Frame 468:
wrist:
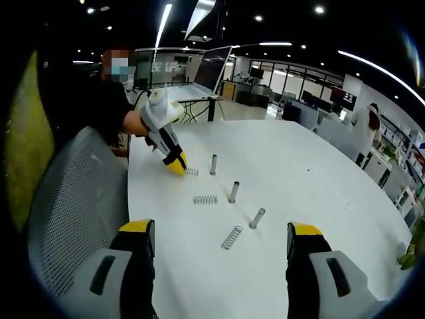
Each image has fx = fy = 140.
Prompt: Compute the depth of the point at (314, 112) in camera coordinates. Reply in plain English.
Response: The range from the camera to the point at (314, 112) is 336.0 cm.

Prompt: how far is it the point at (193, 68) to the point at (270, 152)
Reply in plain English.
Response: Straight-line distance, the point at (193, 68) to the point at (270, 152): 555.4 cm.

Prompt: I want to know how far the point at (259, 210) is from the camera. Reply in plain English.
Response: The camera is separated from the point at (259, 210) by 23.2 cm.

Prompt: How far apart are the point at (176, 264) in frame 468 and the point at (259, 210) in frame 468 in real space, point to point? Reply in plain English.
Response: Going straight from the point at (176, 264) in frame 468 to the point at (259, 210) in frame 468 covers 17.3 cm.

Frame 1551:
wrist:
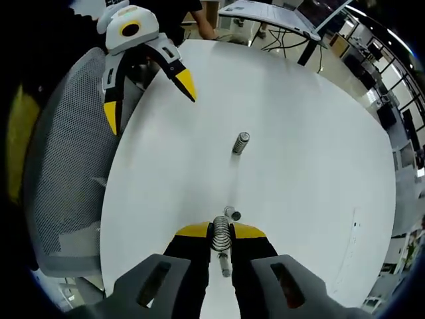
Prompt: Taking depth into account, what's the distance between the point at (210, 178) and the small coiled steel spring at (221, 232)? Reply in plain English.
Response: distance from the point at (210, 178) to the small coiled steel spring at (221, 232) is roughly 11.5 cm

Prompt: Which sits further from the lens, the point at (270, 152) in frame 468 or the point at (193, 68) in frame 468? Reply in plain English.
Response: Between the point at (193, 68) in frame 468 and the point at (270, 152) in frame 468, the greater distance from the camera belongs to the point at (193, 68) in frame 468.

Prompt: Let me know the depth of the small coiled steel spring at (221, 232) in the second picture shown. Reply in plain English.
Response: Judging by eye, the small coiled steel spring at (221, 232) in the second picture shown is 10.9 cm from the camera.

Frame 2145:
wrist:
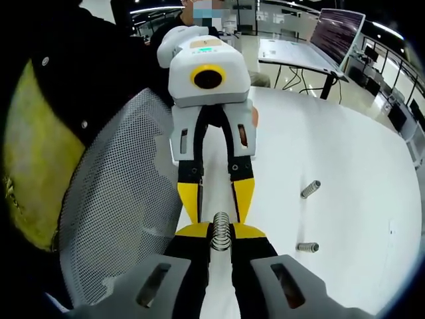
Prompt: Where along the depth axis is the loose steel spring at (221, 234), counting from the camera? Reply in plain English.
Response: From the lens, the loose steel spring at (221, 234) is about 10.5 cm away.

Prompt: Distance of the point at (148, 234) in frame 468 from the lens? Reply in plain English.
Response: The distance from the camera to the point at (148, 234) in frame 468 comes out to 8.4 cm.

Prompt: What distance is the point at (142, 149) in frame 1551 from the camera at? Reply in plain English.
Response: The point at (142, 149) in frame 1551 lies at roughly 22.4 cm from the camera.

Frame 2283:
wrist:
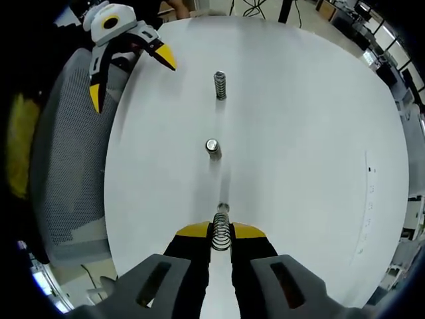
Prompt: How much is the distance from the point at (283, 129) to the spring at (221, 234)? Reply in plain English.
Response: From the point at (283, 129) to the spring at (221, 234) it is 18.3 cm.

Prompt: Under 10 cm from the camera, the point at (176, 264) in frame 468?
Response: no

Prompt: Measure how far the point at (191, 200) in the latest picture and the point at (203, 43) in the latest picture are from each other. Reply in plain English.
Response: As the crow flies, the point at (191, 200) in the latest picture to the point at (203, 43) in the latest picture is 34.0 cm.

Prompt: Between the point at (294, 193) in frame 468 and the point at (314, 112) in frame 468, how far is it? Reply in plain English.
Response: The Euclidean distance from the point at (314, 112) in frame 468 to the point at (294, 193) in frame 468 measures 433.9 cm.

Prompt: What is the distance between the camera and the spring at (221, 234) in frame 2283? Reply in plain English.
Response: From where the picture was taken, the spring at (221, 234) in frame 2283 is about 10.7 cm away.

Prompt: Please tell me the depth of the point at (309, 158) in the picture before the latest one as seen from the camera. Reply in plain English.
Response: The point at (309, 158) in the picture before the latest one sits 26.8 cm from the camera.

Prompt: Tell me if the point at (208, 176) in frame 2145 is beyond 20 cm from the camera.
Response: yes

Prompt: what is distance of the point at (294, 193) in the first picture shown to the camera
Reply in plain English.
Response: The photo places the point at (294, 193) in the first picture shown at a depth of 35.5 cm.

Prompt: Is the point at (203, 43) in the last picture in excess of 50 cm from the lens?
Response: no

